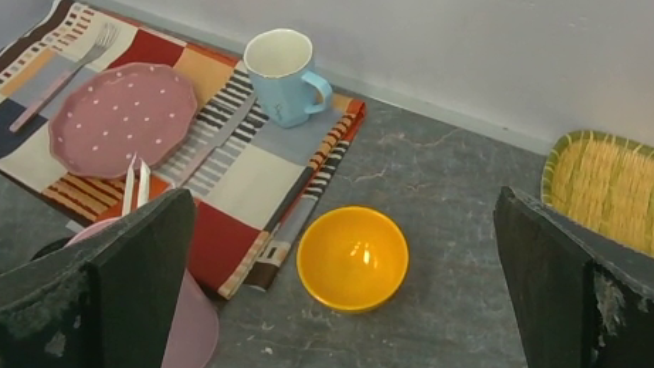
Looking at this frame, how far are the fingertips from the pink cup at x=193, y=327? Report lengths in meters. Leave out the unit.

0.421

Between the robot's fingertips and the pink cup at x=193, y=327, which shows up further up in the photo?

the robot's fingertips

